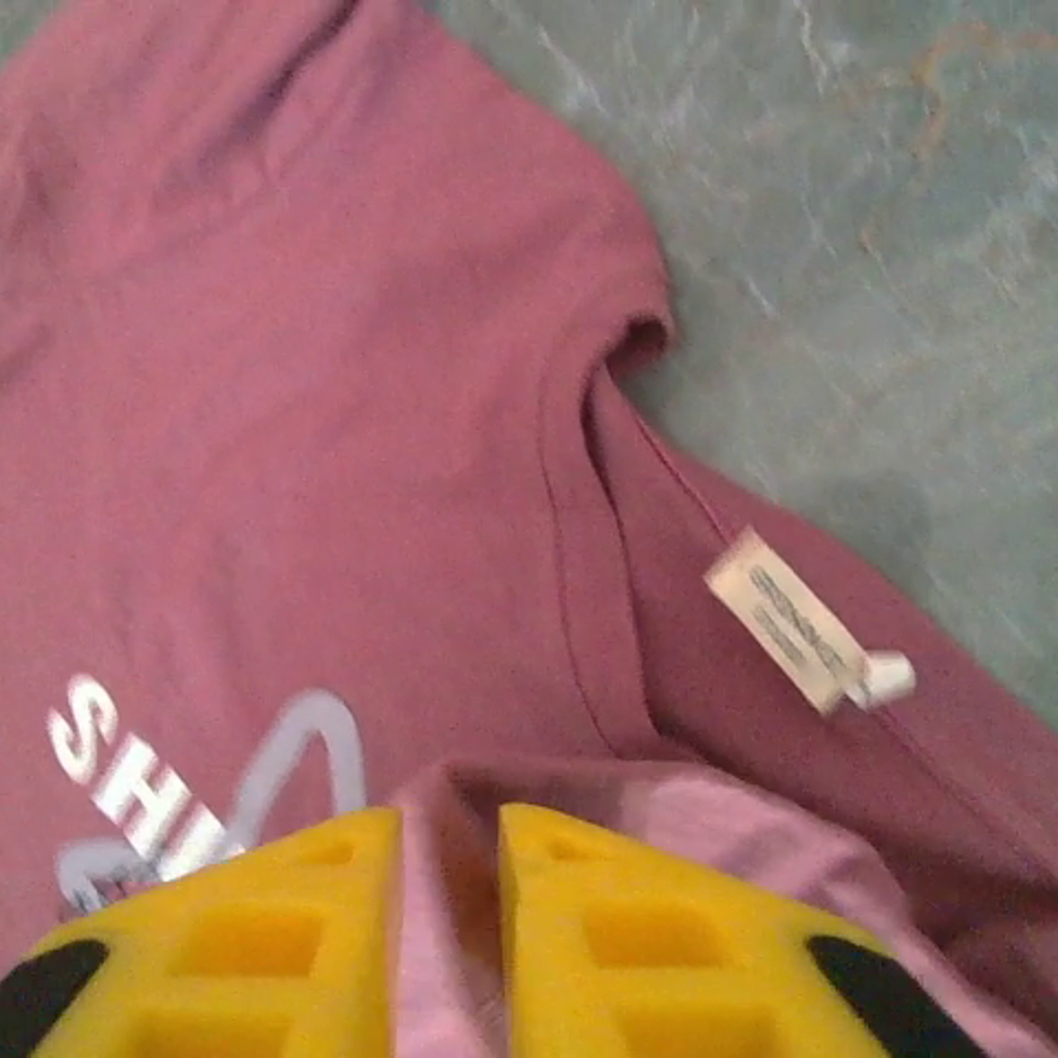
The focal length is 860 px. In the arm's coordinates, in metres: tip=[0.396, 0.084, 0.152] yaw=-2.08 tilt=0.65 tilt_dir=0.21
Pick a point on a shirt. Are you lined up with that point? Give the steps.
Shirt: at (243, 441)
Where the gripper would land if lowered vertically: (695, 673)
Error right in the picture ≈ -0.138 m
Error up in the picture ≈ 0.064 m
Picture right, in the arm's axes = (cos(yaw), sin(yaw)) = (cos(-2.08), sin(-2.08)) = (-0.487, -0.873)
Picture up, in the arm's axes = (-sin(yaw), cos(yaw)) = (0.873, -0.487)
Move = error right * picture right + error up * picture up = -0.138 * (-0.487, -0.873) + 0.064 * (0.873, -0.487) = (0.123, 0.089) m
Target = tip + move = (0.396, 0.084) + (0.123, 0.089) = (0.519, 0.173) m
Distance to move = sqrt(0.123^2 + 0.089^2) = 0.152 m
Lined up (within 0.02 m)? 0.152 >= 0.02, so no
